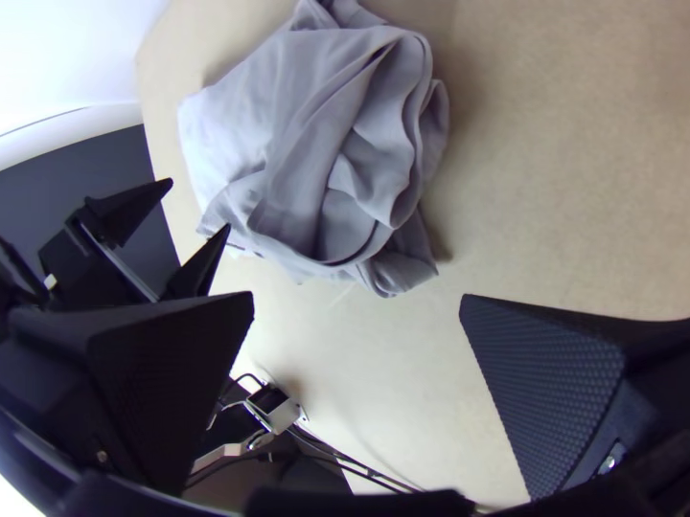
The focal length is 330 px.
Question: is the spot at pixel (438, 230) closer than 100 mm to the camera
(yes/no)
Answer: No.

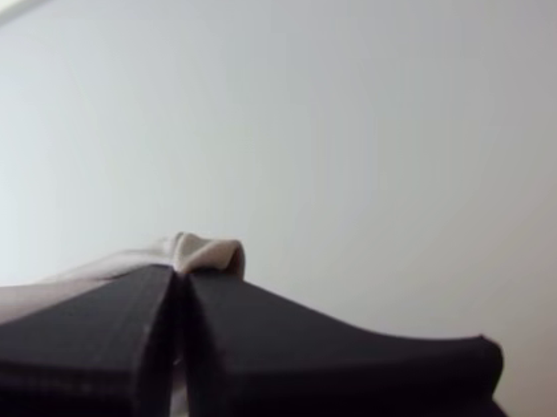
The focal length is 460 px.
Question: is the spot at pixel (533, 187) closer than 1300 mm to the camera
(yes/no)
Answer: Yes.

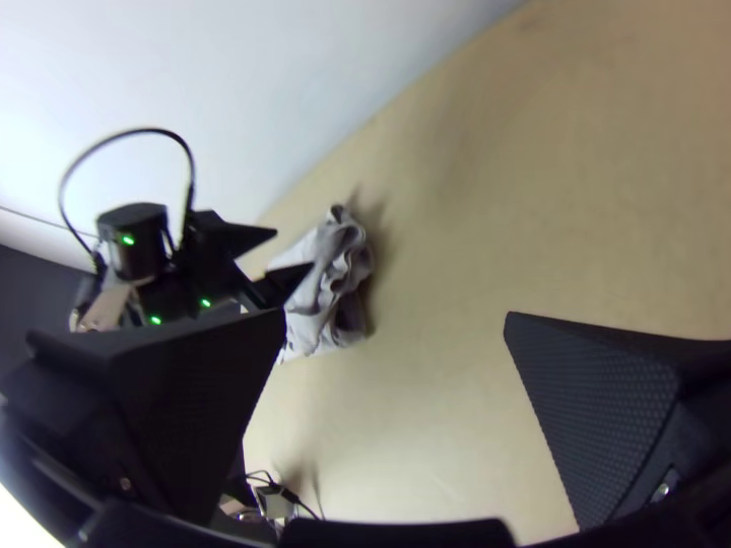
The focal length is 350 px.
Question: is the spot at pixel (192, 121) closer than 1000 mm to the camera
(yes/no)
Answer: Yes.

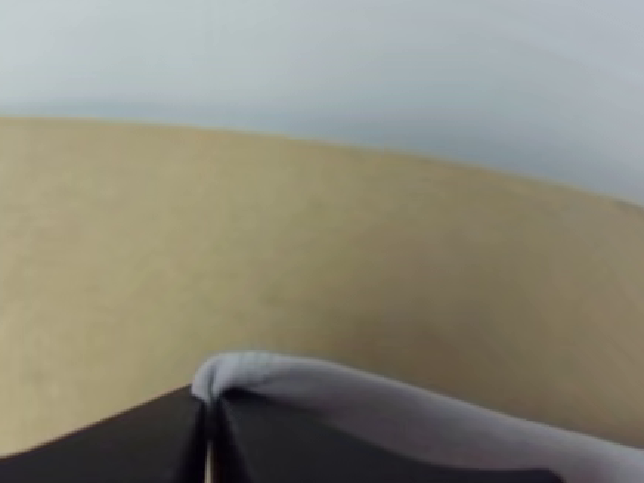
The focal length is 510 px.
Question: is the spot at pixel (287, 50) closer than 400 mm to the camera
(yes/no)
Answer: Yes.

